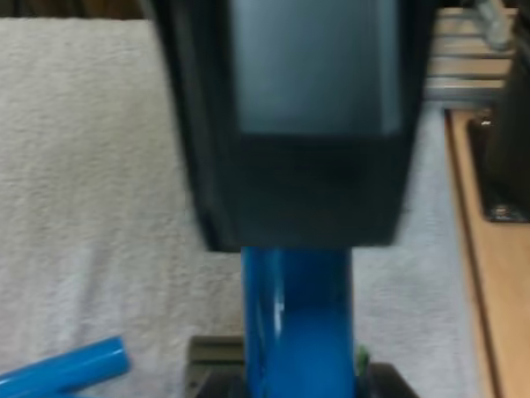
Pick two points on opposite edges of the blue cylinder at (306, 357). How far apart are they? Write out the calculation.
Real span ≈ 1.5 cm
Opposite edges: (245, 359), (354, 356)
Span in the image = √((354 - 245)² + (359 - 356)²) = 109 px
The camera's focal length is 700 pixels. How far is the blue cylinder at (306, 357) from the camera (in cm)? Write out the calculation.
Depth = focal length · real span / span in the image = 700 · 1.5 / 109 = 9.6 cm
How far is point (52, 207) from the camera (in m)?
0.421
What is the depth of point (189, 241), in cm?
40.4
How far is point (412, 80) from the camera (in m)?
0.077
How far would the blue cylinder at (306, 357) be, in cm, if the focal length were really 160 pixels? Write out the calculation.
Depth = focal length · real span / span in the image = 160 · 1.5 / 109 = 2.2 cm
